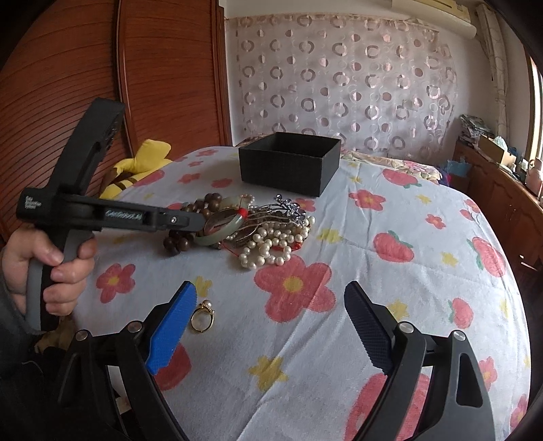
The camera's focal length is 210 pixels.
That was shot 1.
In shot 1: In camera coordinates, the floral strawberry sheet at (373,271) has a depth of seventeen centimetres.
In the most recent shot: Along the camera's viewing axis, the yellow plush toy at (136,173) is sixty-three centimetres out.
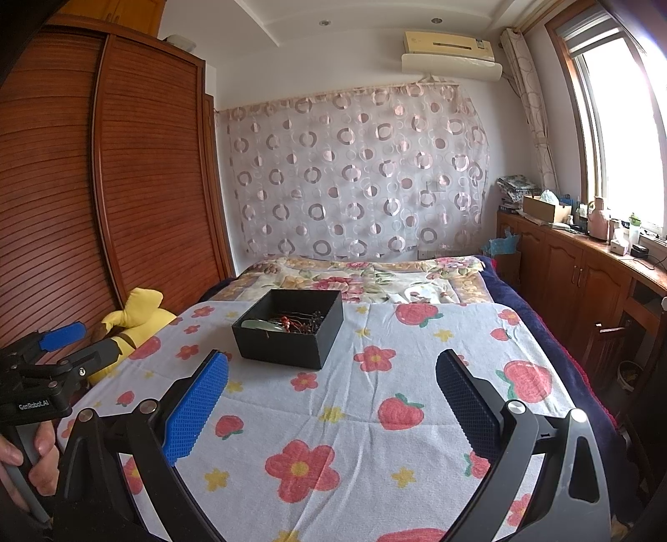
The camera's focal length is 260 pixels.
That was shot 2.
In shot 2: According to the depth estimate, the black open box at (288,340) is thirty-one centimetres from the camera.
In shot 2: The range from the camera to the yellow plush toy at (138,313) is sixty-one centimetres.
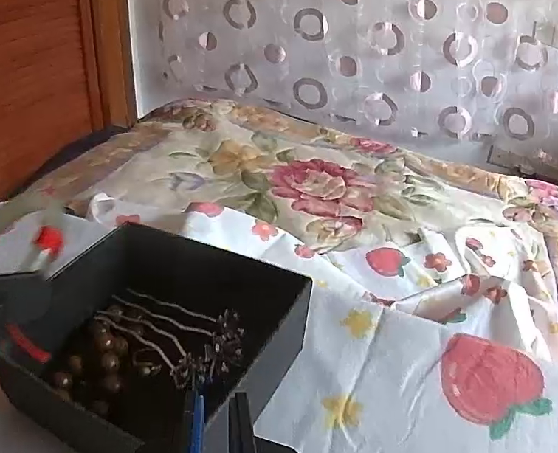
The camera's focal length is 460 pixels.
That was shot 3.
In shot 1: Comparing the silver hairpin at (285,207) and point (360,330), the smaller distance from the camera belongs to point (360,330).
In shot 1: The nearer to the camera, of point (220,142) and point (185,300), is point (185,300).
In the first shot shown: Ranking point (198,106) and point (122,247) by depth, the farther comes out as point (198,106).
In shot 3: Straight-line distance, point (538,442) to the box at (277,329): seventeen centimetres.
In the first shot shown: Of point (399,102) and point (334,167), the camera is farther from point (399,102).
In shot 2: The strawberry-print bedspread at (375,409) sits twenty-five centimetres from the camera.
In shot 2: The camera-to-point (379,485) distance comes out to sixteen centimetres.
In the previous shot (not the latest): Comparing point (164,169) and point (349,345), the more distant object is point (164,169).
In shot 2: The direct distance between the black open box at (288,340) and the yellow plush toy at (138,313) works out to sixty-one centimetres.
